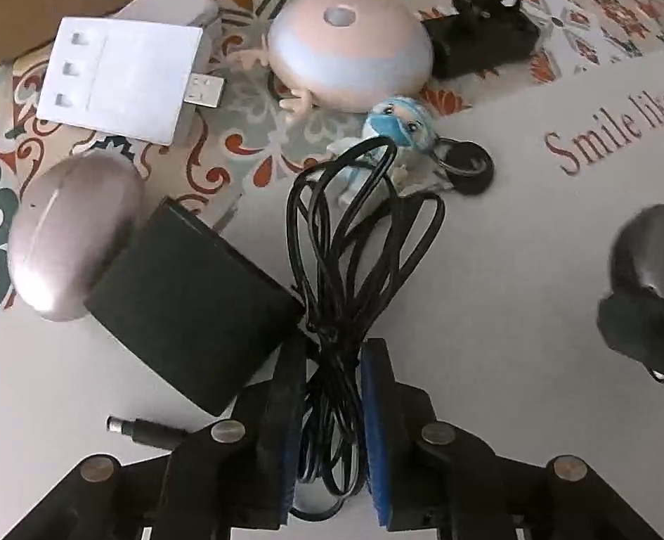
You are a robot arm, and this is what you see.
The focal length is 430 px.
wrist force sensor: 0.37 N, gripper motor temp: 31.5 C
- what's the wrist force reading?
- 0.37 N
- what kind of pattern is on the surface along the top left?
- Colourful floral swirls
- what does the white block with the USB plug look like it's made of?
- It looks like it's made of plastic.
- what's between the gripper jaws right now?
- A bundled black cable is between the jaws.
- How far does the camera sit from the spot located at 75,247?
- 121 millimeters
